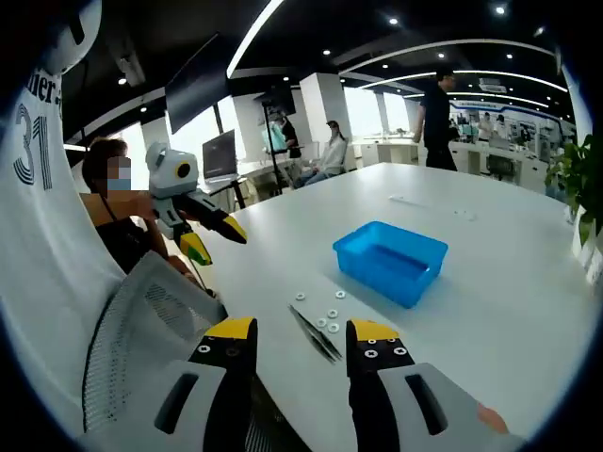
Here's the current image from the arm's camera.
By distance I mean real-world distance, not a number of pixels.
Query: Please estimate how far the spot at (308,391) lies from the spot at (207,188).
Result: about 930 millimetres
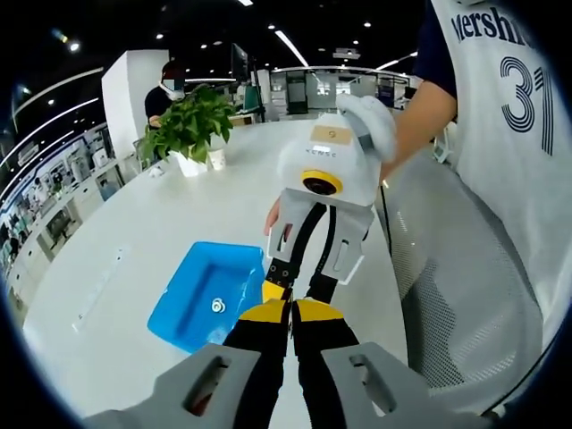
Query: Please estimate how far the spot at (315,129) lies from the spot at (295,364).
Result: about 238 millimetres
